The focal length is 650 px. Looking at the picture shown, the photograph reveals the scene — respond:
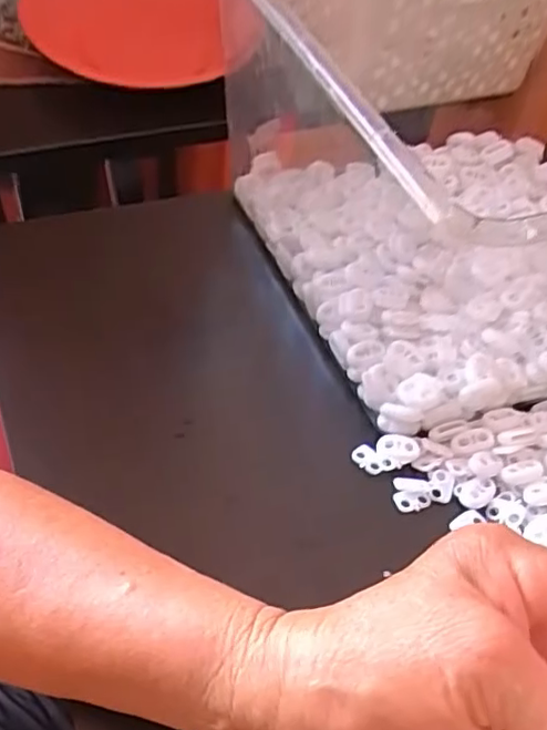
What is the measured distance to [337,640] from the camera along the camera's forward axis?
0.582 feet

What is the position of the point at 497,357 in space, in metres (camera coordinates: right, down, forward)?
(0.125, 0.004, 0.396)

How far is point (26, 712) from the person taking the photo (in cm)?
40.8

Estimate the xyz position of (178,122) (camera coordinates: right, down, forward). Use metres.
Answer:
(-0.076, -0.170, 0.577)

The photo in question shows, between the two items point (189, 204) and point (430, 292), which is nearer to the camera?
point (430, 292)

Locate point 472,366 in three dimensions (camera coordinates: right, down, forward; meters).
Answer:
(0.108, 0.008, 0.385)

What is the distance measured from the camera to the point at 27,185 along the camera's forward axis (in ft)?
1.83

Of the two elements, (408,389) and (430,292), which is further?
(430,292)

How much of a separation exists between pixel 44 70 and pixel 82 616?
496mm

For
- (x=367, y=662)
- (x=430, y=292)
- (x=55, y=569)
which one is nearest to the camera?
(x=367, y=662)

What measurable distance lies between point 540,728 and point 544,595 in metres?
0.04

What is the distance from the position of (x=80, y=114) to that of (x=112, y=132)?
0.113 feet

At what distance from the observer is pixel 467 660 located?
15.8cm

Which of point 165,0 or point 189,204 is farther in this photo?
point 165,0

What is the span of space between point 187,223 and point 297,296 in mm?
106

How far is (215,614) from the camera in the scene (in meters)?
0.20

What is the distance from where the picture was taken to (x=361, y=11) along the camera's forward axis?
0.60 metres

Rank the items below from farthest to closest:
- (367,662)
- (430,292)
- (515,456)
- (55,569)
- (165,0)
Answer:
(165,0)
(430,292)
(515,456)
(55,569)
(367,662)

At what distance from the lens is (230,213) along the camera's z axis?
20.19 inches

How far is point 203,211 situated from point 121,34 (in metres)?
0.34

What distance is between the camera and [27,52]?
0.60m

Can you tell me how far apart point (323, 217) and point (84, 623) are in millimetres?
340

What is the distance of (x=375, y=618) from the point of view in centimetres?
17.8
